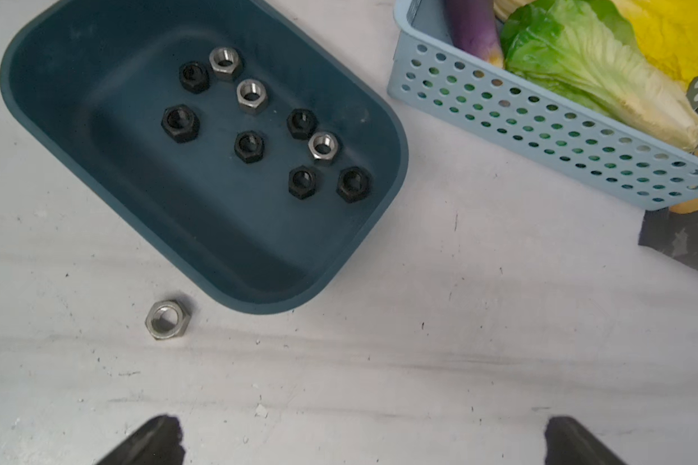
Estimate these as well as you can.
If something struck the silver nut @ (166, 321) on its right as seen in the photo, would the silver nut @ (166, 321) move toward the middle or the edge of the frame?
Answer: the edge
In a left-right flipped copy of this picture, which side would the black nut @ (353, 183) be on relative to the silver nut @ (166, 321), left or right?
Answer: left
